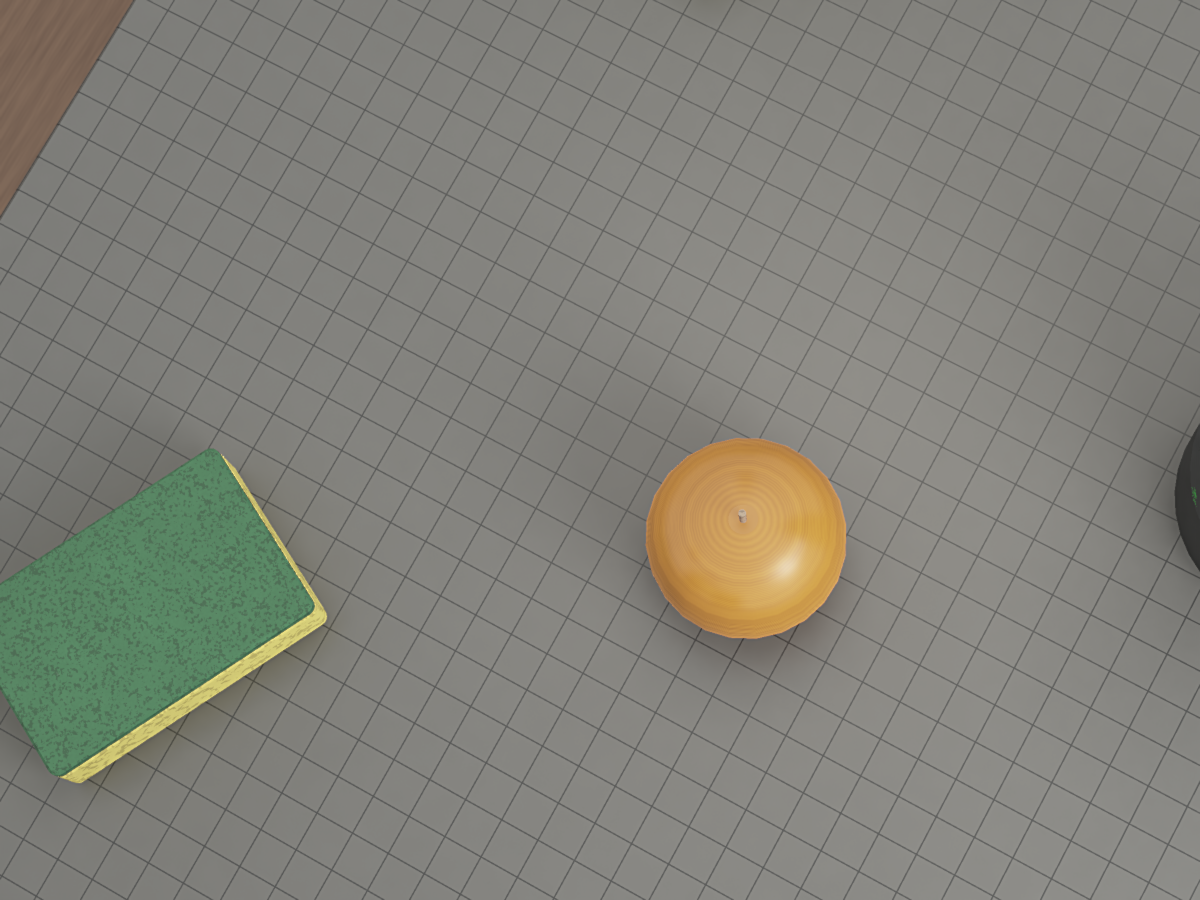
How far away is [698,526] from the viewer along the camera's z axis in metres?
0.843

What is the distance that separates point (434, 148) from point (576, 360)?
3.84 inches

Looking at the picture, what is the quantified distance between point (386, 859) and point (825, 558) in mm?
186

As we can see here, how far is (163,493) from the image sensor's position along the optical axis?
2.934ft

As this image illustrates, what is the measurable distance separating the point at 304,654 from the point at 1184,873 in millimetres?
312

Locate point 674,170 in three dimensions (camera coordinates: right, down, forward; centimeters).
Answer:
(2.7, -10.2, 93.5)

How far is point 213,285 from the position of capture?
3.086 feet

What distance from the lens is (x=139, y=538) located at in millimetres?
891

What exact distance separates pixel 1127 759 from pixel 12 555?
400mm

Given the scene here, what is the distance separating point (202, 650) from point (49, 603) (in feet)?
0.188

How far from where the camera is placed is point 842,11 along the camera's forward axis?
0.944 meters

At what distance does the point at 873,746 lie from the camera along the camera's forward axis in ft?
2.893

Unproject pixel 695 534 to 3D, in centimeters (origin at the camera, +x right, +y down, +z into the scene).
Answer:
(3.1, 2.8, 84.3)

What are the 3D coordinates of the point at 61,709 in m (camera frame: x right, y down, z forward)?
(-0.185, 0.089, 0.880)

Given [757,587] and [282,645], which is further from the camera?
[282,645]

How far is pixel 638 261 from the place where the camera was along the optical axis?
92.9 centimetres

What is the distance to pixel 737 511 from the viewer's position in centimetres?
84.1

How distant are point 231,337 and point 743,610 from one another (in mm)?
223

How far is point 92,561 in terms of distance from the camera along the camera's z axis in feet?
2.923
